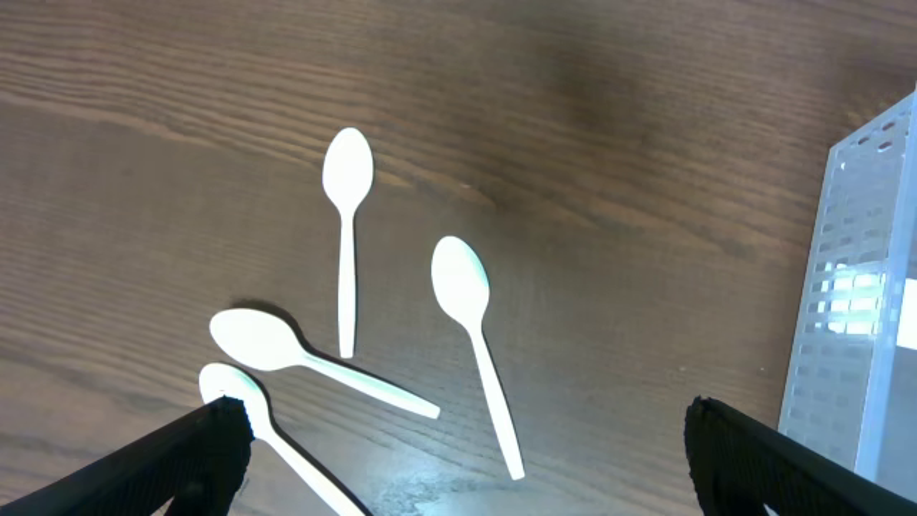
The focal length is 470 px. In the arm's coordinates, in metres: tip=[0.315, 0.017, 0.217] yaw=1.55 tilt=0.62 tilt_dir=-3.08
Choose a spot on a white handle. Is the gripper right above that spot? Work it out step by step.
White handle: pixel (495, 396)
Where the gripper would land: (477, 363)
Gap right in the image ≈ 0.011 m
Gap up in the image ≈ -0.022 m
Image right, in the arm's axes = (cos(yaw), sin(yaw)) = (cos(1.55), sin(1.55)) = (0.021, 1.000)
Image up, in the arm's axes = (-sin(yaw), cos(yaw)) = (-1.000, 0.021)
Move = gap right · image right + gap up · image up = 0.011 · (0.021, 1.000) + (-0.022) · (-1.000, 0.021) = (0.022, 0.011) m
New position = tip + move = (0.315, 0.017) + (0.022, 0.011) = (0.337, 0.028) m
Distance to move = √(0.022² + 0.011²) = 0.025 m
Lined up (within 0.02 m)? 0.025 ≥ 0.02, so no
